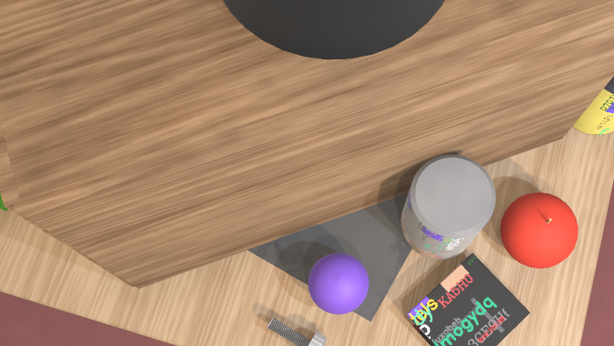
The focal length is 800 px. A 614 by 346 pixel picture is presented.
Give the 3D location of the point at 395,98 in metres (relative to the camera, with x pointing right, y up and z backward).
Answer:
(0.059, 0.049, -0.528)

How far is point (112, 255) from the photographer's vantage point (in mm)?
644

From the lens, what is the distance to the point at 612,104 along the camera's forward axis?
2.398 feet

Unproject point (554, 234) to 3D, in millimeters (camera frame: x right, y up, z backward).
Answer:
(224, -55, -719)

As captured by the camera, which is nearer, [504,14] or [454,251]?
[504,14]

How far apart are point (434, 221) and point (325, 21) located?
10.91 inches

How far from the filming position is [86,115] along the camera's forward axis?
49.8cm

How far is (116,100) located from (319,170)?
182 mm

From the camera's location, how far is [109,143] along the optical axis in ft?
1.614

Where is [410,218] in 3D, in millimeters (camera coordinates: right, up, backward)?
(92, -41, -715)

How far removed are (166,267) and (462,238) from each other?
269 millimetres

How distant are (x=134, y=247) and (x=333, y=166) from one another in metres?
0.172

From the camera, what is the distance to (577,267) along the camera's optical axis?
77.4 cm

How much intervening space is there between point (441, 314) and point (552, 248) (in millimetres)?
118

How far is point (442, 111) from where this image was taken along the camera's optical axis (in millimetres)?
590

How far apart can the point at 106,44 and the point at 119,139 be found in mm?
65

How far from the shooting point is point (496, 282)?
2.446 ft

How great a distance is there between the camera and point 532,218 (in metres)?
0.724

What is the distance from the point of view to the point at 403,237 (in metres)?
0.786
